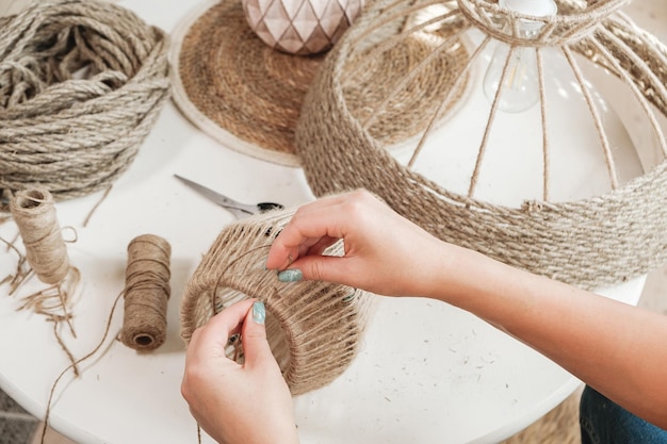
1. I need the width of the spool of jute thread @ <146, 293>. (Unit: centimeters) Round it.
Best guess: 4 centimeters.
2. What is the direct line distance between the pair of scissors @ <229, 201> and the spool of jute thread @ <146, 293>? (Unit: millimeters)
166 millimeters
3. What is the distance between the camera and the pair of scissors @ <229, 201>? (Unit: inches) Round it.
Looks like 44 inches.
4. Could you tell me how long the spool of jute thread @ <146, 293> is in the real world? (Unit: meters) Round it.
It's 0.11 meters long.
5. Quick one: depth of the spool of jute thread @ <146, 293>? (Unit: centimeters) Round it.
Its depth is about 100 centimeters.
